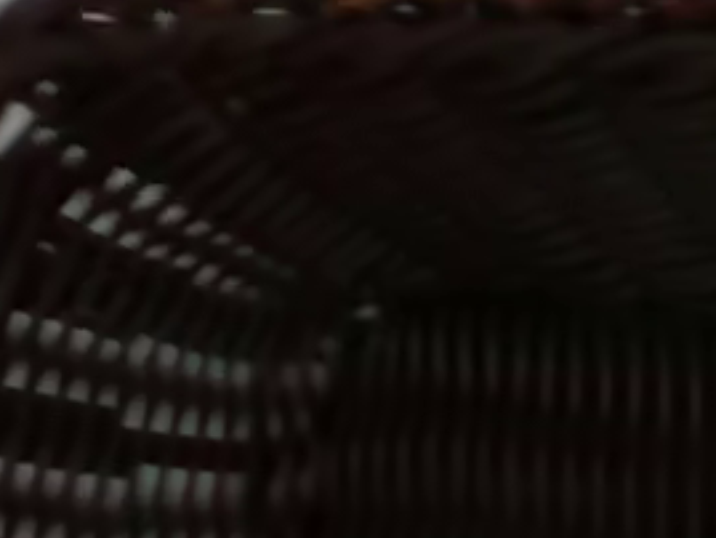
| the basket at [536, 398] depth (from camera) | 14 inches |
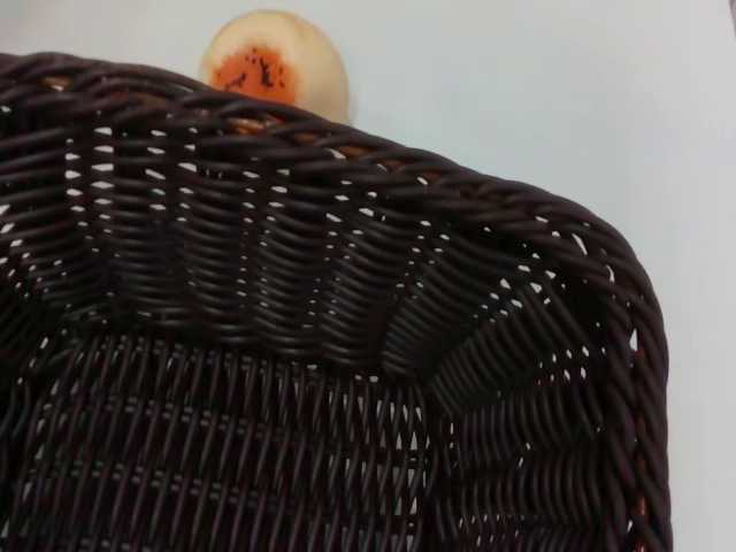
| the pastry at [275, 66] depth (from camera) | 10 inches |
